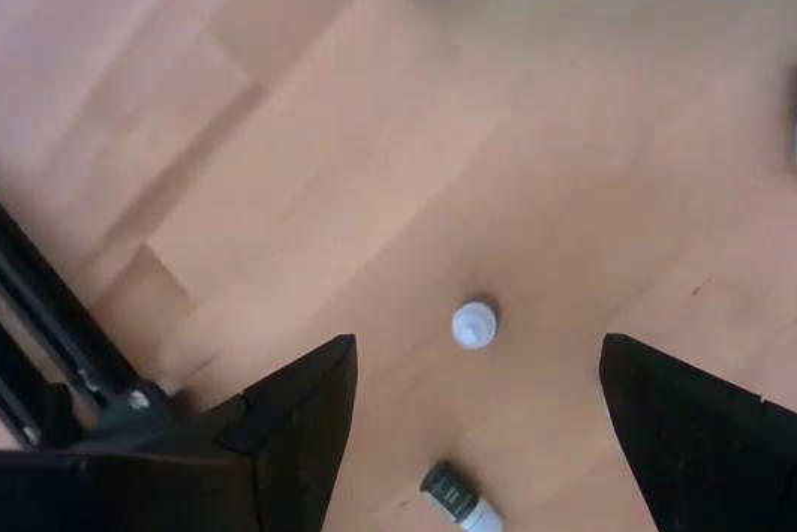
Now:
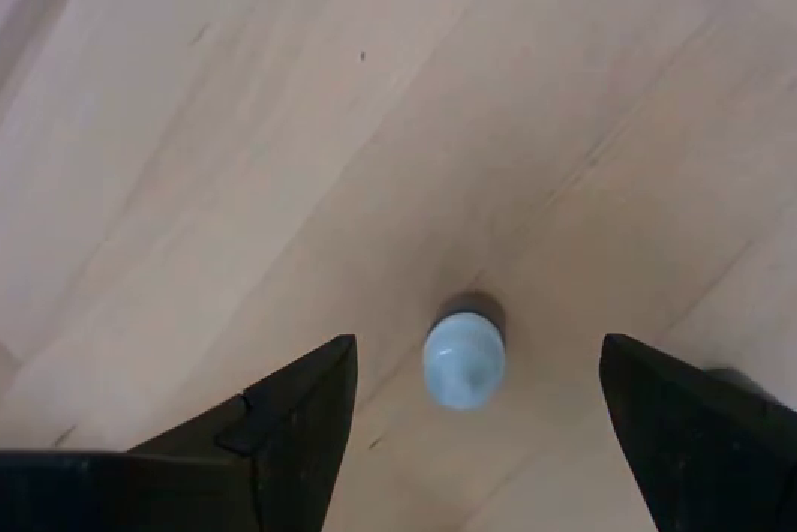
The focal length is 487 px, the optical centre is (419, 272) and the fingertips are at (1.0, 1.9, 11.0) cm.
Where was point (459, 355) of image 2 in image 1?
[470, 323]
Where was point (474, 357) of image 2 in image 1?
[478, 325]
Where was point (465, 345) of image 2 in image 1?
[475, 322]
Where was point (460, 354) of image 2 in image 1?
[471, 323]
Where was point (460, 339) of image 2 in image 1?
[473, 318]
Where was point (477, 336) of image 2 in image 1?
[482, 317]
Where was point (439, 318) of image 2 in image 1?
[462, 305]
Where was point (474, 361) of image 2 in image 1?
[478, 327]
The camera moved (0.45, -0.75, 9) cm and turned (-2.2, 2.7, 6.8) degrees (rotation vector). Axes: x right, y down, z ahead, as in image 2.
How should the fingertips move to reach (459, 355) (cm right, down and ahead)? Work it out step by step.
In image 1: (470, 323)
Lens distortion: small
Corrected for the turn = (470, 323) rotated by (2.2, -2.7, -6.8) degrees = (451, 299)
Disparity in y = 299 - 355 = -56 px
Pixels from centre = 299 - 272 = 27 px
Depth = (focal length * move down - pixels from centre * move ahead) / disparity = (487 * (-0.75) - 27 * 9) / (-56) = (-365.25 - 243) / (-56) = -608.25 / (-56) = 10.9 cm
Right of the camera = (x - centre x) * depth / focal length = (459 - 419) * 10.9 / 487 = 0.9 cm
Down from the camera = (y - centre y) * depth / focal length = (355 - 272) * 10.9 / 487 = 1.9 cm
From the fingertips = (right, down, depth) - fingertips = (0.9, 1.9, 10.9) - (1.0, 1.9, 11.0) = (-0.1, 0.0, -0.1) cm
Would closing now pinch that exact spot? yes
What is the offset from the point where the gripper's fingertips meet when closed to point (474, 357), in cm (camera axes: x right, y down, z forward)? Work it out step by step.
In image 1: (478, 325)
Lens distortion: small
Corrected for the turn = (478, 325) rotated by (2.2, -2.7, -6.8) degrees = (459, 300)
Disparity in y = 300 - 357 = -57 px
Pixels from centre = 300 - 272 = 28 px
Depth = (focal length * move down - pixels from centre * move ahead) / disparity = (487 * (-0.75) - 28 * 9) / (-57) = (-365.25 - 252) / (-57) = -617.25 / (-57) = 10.8 cm
Right of the camera = (x - centre x) * depth / focal length = (474 - 419) * 10.8 / 487 = 1.2 cm
Down from the camera = (y - centre y) * depth / focal length = (357 - 272) * 10.8 / 487 = 1.9 cm
From the fingertips = (right, down, depth) - fingertips = (1.2, 1.9, 10.8) - (1.0, 1.9, 11.0) = (0.2, 0.0, -0.2) cm
Would closing now pinch that exact spot? yes
